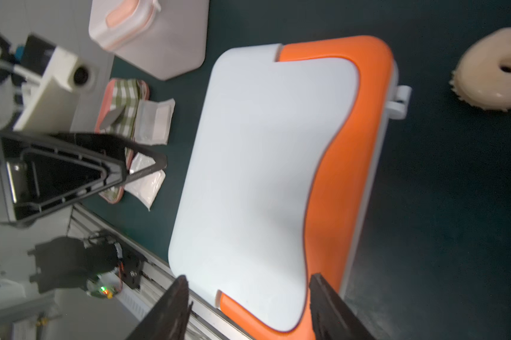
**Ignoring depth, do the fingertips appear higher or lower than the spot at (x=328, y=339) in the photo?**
higher

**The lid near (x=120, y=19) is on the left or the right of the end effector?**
left

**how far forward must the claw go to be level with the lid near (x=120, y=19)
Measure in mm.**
316

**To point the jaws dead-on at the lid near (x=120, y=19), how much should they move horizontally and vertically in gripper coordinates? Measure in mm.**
198 to the left and 152 up

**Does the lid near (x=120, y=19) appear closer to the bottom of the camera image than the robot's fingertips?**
no

